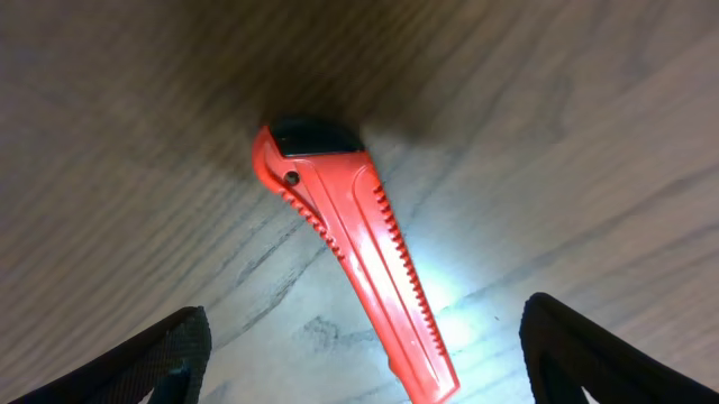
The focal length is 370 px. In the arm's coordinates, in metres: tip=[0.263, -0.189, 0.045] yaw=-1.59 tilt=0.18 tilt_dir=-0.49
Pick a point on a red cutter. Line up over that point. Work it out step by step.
Red cutter: pixel (354, 242)
Where the gripper would land: (346, 264)
Offset right in the image ≈ 0.003 m
Offset up in the image ≈ 0.009 m
Image right, in the arm's axes = (cos(yaw), sin(yaw)) = (cos(-1.59), sin(-1.59)) = (-0.019, -1.000)
Image up, in the arm's axes = (-sin(yaw), cos(yaw)) = (1.000, -0.019)
Move = offset right · image right + offset up · image up = 0.003 · (-0.019, -1.000) + 0.009 · (1.000, -0.019) = (0.009, -0.003) m
Goal = tip + move = (0.263, -0.189) + (0.009, -0.003) = (0.272, -0.192) m
Distance to move = √(0.009² + (-0.003)²) = 0.009 m
Lined up already (within 0.02 m)? 0.009 < 0.02, so yes
